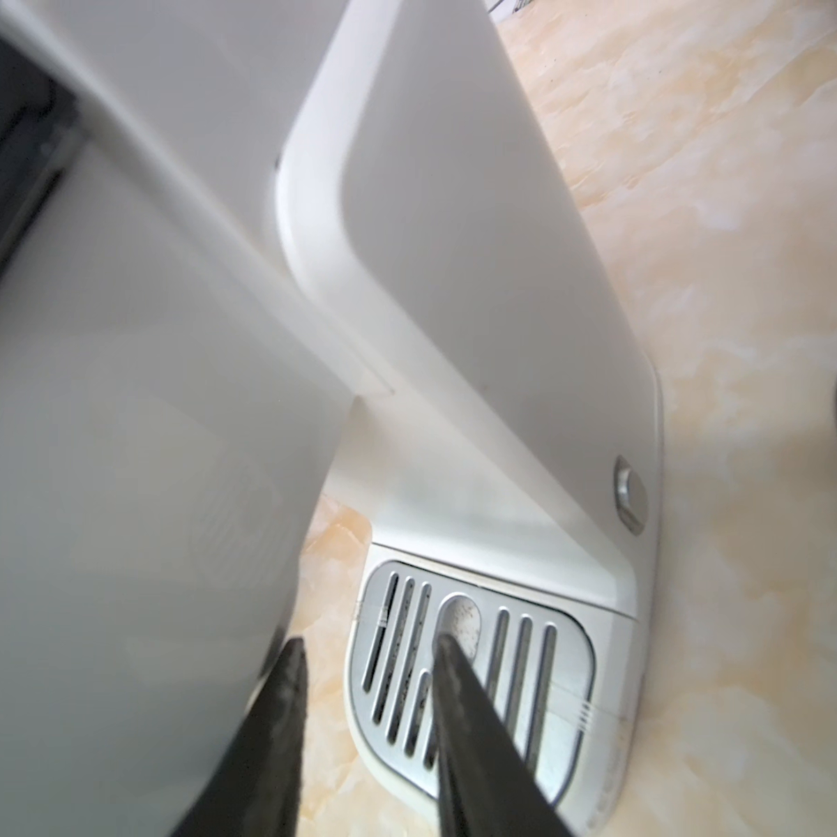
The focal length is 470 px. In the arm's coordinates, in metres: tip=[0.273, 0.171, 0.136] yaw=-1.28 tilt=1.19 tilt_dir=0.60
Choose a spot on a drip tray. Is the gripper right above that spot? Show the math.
Drip tray: pixel (525, 643)
Spot straight below the gripper: (371, 668)
Offset right in the image: about -0.004 m
Offset up in the image: about 0.019 m
Image right, in the arm's axes = (cos(yaw), sin(yaw)) = (cos(-1.28), sin(-1.28)) = (0.287, -0.958)
Image up, in the arm's axes = (-sin(yaw), cos(yaw)) = (0.958, 0.287)
Move = offset right * image right + offset up * image up = -0.004 * (0.287, -0.958) + 0.019 * (0.958, 0.287) = (0.017, 0.009) m
Target = tip + move = (0.273, 0.171) + (0.017, 0.009) = (0.290, 0.180) m
Length of the move = sqrt(0.017^2 + 0.009^2) = 0.019 m
Lined up (within 0.02 m)? 0.019 < 0.02, so yes
